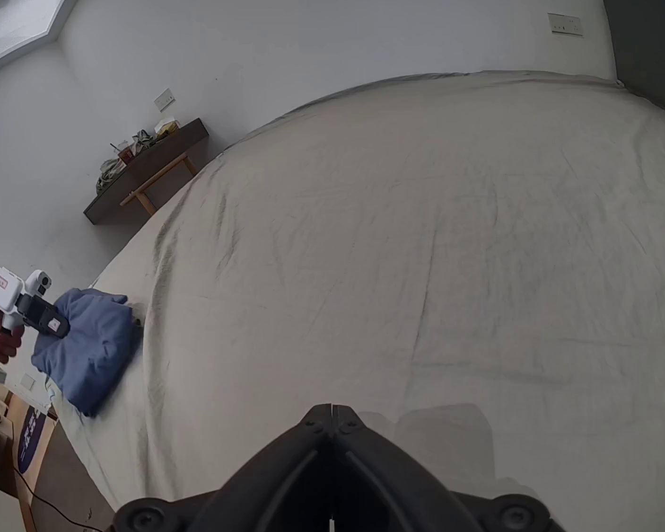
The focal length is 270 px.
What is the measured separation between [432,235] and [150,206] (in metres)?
1.305

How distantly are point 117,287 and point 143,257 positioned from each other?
9.5cm

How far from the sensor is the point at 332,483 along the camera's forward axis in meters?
0.070

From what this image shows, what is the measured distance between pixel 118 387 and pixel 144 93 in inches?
77.19

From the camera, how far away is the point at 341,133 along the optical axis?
60.3 centimetres

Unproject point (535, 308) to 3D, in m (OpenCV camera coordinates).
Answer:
(0.136, 0.025, 0.146)

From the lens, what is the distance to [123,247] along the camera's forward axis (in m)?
1.692

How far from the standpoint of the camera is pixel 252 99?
1.276 m

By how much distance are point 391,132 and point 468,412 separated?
504mm

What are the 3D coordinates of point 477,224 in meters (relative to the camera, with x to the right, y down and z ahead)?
(0.132, -0.040, 0.223)

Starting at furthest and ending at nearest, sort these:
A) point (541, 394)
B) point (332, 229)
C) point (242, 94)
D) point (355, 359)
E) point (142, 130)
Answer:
point (142, 130) → point (242, 94) → point (332, 229) → point (355, 359) → point (541, 394)

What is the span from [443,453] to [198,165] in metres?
1.873

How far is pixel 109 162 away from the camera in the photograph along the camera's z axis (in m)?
1.279

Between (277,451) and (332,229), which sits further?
(332,229)

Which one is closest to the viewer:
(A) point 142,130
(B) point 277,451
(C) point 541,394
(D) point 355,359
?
(B) point 277,451

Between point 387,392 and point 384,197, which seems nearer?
point 387,392

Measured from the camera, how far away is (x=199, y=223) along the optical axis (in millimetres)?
508

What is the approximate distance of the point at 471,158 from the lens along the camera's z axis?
1.034 feet

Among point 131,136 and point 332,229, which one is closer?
point 332,229

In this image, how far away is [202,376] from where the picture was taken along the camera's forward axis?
8.11 inches

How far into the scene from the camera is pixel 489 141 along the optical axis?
1.112 ft

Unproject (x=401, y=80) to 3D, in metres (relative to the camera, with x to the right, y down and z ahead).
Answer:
(0.312, -0.851, 1.025)

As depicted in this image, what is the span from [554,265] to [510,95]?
0.625 meters
